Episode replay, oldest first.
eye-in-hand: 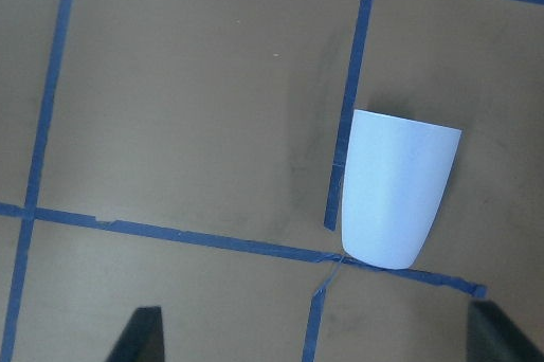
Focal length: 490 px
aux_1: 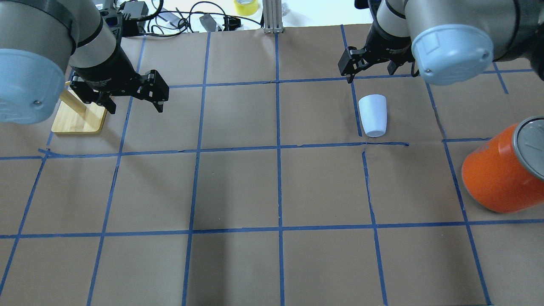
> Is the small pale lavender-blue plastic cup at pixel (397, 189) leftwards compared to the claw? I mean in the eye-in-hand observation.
no
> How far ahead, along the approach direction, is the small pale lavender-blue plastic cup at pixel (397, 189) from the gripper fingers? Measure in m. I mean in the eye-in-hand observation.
0.178 m
